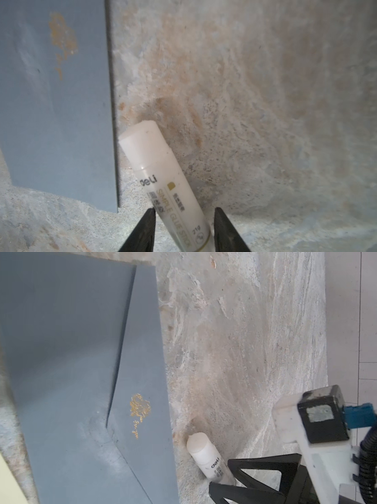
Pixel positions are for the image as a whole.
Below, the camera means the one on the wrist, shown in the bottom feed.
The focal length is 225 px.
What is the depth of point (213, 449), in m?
0.232
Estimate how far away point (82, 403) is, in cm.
15.7
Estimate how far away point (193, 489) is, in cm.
24.4
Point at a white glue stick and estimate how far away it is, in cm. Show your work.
Pixel: (208, 457)
Edge pixels: (199, 469), (220, 454)
Apparent size = √((220 - 199)² + (469 - 454)²) = 26 px
Real size ≈ 2.6 cm
Distance from the camera = focal length · real size / apparent size = 225 · 2.6 / 26 = 22.5 cm
